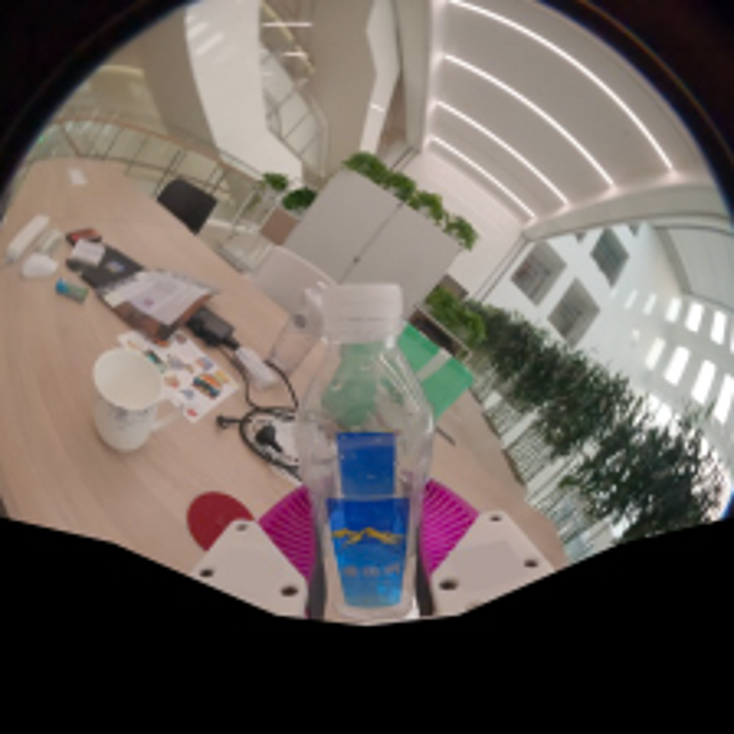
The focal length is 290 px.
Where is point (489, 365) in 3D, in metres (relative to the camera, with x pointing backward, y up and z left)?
(-4.359, 0.001, -1.960)

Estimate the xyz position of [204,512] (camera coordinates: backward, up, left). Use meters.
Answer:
(-0.251, -0.167, 0.185)

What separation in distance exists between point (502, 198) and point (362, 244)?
19.382 ft

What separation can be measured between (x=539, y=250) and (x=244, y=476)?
24.983 ft

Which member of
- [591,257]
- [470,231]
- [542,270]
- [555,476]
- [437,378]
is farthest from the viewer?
[542,270]

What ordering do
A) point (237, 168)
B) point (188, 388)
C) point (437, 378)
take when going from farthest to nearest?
1. point (237, 168)
2. point (437, 378)
3. point (188, 388)

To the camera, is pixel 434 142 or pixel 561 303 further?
pixel 434 142

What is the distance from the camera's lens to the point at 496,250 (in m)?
6.415

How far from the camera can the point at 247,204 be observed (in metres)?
3.383

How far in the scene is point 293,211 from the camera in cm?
294.4

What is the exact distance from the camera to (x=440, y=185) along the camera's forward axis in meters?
6.212

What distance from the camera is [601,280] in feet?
13.936

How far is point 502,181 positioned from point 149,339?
8.008m

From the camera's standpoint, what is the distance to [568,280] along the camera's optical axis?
4993mm

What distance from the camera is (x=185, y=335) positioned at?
471mm

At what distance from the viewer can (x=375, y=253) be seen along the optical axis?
2.725m

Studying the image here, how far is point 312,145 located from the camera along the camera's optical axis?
444.0cm

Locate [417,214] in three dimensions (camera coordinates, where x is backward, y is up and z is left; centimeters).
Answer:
(-259.0, 152.8, -49.6)

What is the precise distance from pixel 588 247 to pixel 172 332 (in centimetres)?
721.0

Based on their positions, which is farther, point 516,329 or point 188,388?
point 516,329

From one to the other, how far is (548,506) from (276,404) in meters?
2.689

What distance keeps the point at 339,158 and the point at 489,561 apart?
21.883ft

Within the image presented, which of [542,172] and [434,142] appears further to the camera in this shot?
[434,142]
